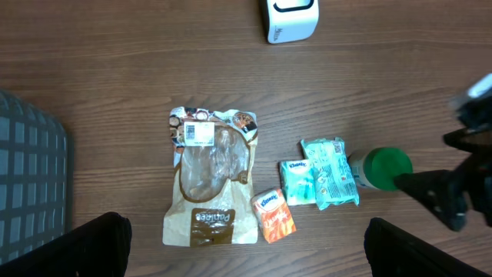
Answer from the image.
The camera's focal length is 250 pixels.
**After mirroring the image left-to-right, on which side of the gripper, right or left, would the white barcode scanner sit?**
left

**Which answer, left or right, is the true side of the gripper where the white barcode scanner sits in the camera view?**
right

